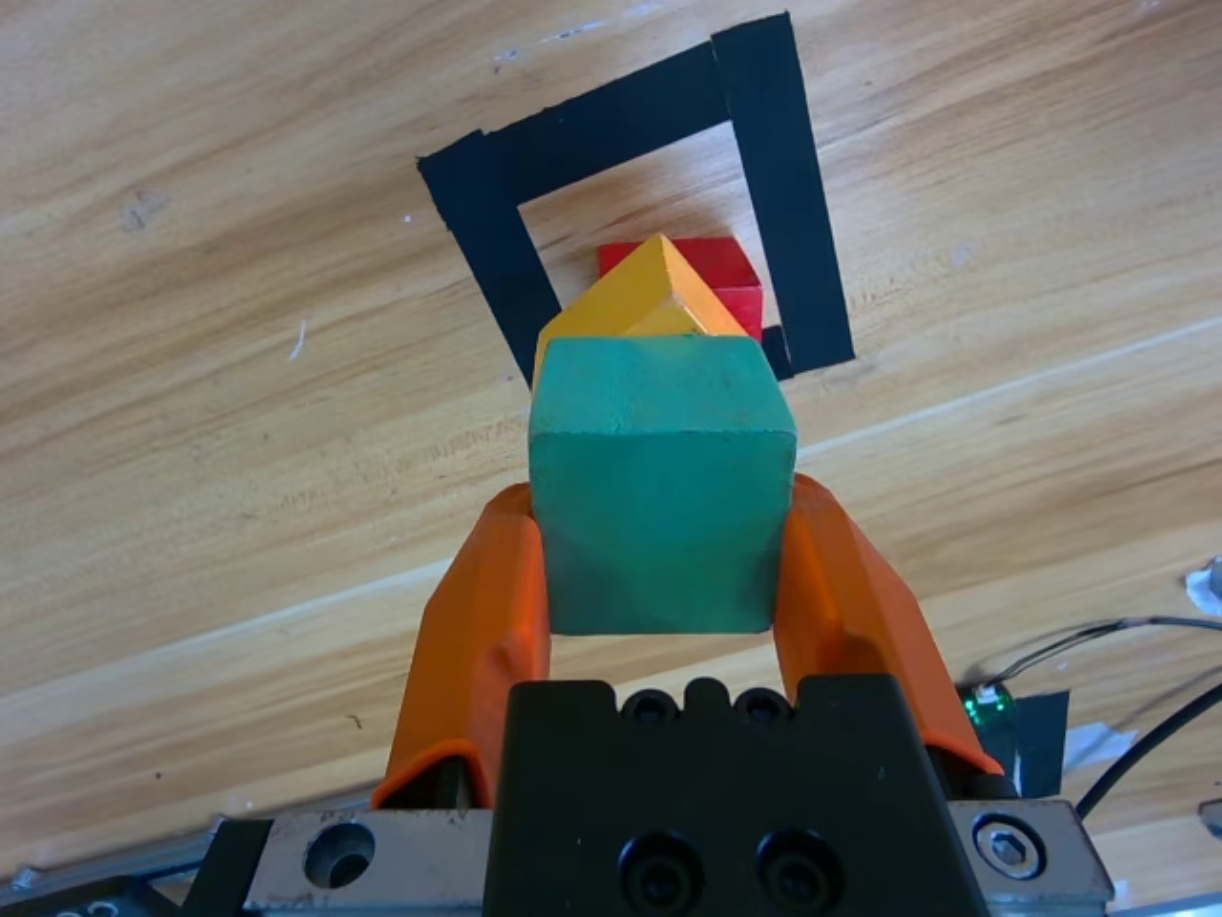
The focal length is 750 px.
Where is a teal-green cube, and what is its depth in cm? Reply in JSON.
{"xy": [663, 438], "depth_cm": 11.3}
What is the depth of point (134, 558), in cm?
27.5
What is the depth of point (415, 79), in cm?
19.0
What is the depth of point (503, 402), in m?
0.244
